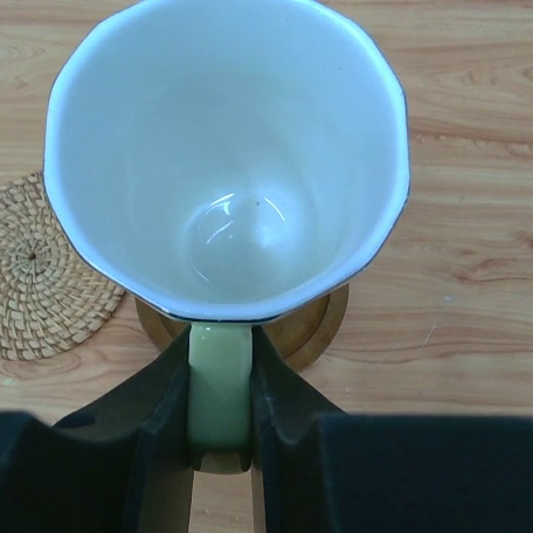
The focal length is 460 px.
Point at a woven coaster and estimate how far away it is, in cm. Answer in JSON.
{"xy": [22, 297], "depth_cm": 24.0}
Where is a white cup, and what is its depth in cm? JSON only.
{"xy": [228, 151], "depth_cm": 14.2}
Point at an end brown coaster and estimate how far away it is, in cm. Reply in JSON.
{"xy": [300, 336], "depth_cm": 22.4}
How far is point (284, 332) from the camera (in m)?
0.224
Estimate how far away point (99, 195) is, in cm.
11.4
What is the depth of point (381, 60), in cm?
10.2
